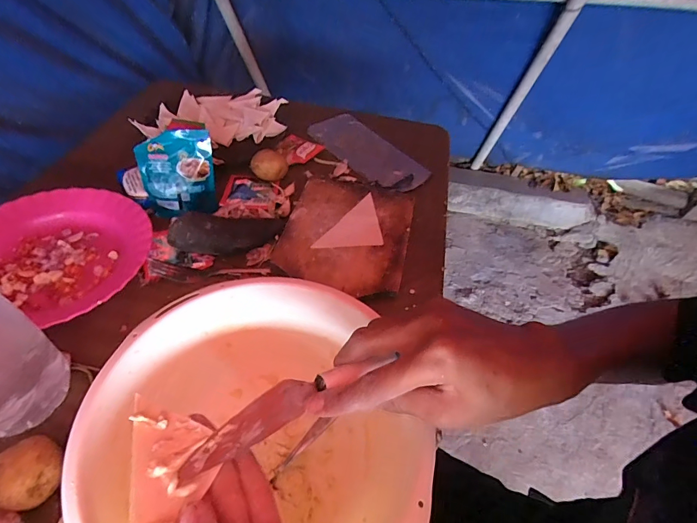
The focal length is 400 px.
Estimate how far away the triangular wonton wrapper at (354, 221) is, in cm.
54.5
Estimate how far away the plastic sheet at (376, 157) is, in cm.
67.6
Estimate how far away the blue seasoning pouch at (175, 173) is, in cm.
51.6
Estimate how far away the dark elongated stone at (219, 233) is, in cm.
49.8
